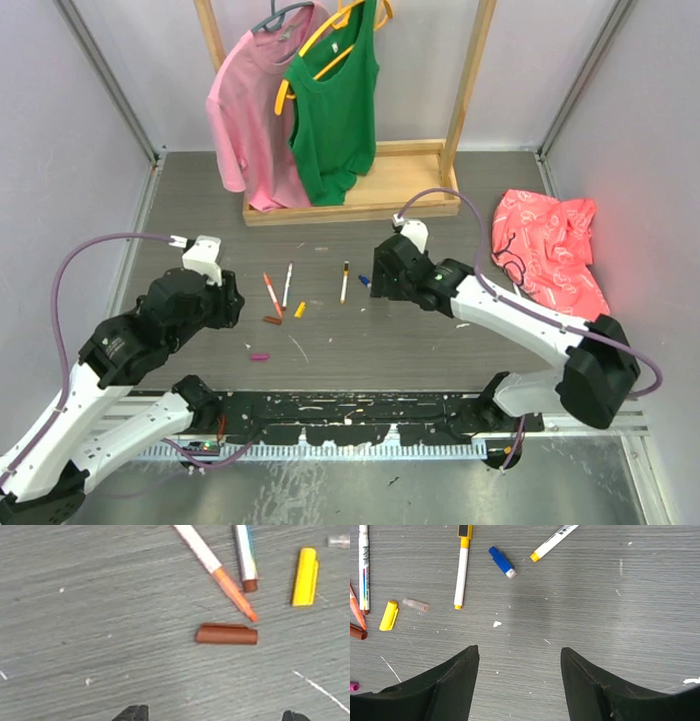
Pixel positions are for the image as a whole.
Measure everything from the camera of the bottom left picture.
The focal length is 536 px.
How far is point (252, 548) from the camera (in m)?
0.37
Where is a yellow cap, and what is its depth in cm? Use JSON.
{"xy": [304, 577], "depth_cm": 37.0}
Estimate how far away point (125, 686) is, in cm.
36.4
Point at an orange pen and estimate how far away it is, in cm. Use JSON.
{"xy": [195, 542], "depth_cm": 36.8}
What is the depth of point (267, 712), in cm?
37.1
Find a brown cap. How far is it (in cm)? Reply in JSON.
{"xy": [226, 636], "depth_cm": 36.2}
